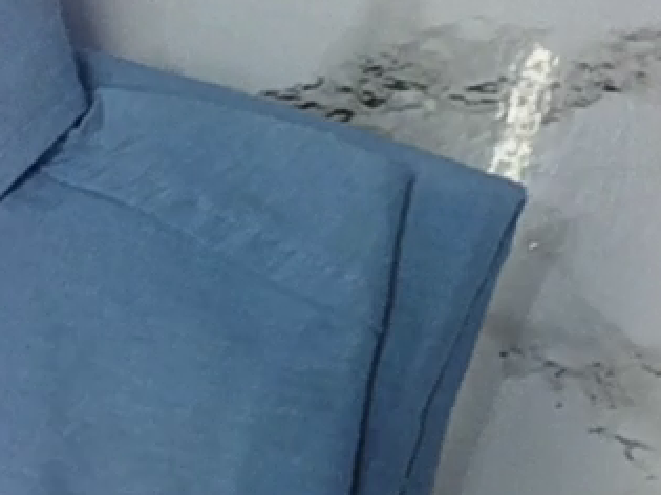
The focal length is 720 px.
d(the point at (160, 422), the point at (359, 238)) (cm): 5
the point at (294, 210) camera range (cm): 12
the point at (160, 422) z distance from camera (cm): 12
viewer distance to the point at (536, 181) (cm): 13
the point at (359, 238) camera distance (cm): 11
the point at (536, 181) / the point at (326, 349) distance (cm): 5
direct distance the point at (368, 336)–the point at (206, 336) (cm): 3
